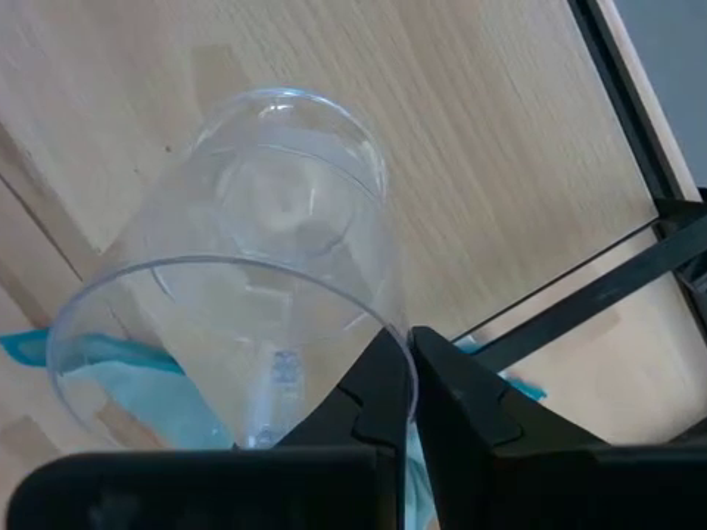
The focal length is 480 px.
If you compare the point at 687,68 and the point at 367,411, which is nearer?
the point at 367,411

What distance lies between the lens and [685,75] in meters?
1.046

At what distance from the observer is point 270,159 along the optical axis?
6.56 inches

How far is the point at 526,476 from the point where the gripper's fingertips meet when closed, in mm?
58

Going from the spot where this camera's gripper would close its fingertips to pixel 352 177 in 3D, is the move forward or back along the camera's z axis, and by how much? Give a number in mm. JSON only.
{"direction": "forward", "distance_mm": 73}

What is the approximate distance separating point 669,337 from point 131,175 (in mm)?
402

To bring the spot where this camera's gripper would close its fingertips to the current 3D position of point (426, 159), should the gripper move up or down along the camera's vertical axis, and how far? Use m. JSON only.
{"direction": "up", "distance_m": 0.063}

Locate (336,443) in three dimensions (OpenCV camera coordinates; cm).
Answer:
(-0.2, 2.2, 5.8)

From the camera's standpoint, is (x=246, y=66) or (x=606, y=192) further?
(x=606, y=192)

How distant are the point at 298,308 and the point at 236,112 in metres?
0.074

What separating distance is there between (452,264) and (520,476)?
16.4cm

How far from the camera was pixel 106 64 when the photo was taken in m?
0.169

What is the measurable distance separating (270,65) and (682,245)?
6.23 inches

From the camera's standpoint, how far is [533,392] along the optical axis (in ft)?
1.236

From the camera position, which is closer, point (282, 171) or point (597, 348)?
point (282, 171)

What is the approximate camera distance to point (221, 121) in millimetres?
174

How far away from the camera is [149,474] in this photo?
0.035 meters

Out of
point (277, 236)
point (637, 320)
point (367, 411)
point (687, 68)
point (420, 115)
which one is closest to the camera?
point (367, 411)

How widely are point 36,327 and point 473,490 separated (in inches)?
13.74

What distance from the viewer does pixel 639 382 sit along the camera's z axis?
0.383 m

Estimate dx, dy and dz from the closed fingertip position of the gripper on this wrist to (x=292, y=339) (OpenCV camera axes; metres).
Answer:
(-0.036, 0.008, 0.063)

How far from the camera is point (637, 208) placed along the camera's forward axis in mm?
215

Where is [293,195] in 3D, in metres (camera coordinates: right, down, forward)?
(-0.021, -0.024, 0.167)

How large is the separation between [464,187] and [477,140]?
21 millimetres

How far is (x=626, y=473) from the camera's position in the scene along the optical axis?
3.5cm

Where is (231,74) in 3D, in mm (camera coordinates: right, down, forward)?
(-43, -68, 172)

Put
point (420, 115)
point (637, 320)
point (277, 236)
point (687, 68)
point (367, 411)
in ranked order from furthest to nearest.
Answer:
point (687, 68) → point (637, 320) → point (420, 115) → point (277, 236) → point (367, 411)
